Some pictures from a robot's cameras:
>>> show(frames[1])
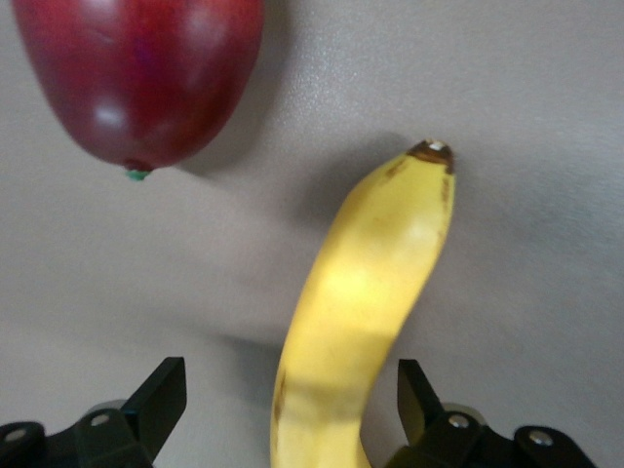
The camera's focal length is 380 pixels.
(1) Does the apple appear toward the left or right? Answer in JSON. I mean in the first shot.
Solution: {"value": "left"}
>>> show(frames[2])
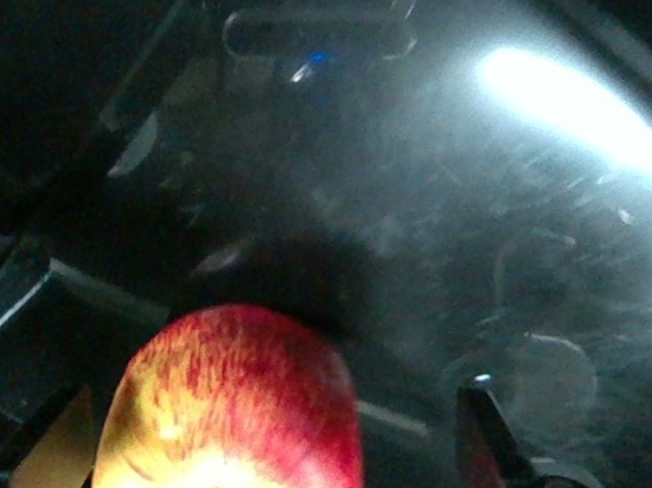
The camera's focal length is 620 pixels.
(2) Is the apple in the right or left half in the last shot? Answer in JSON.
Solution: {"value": "left"}
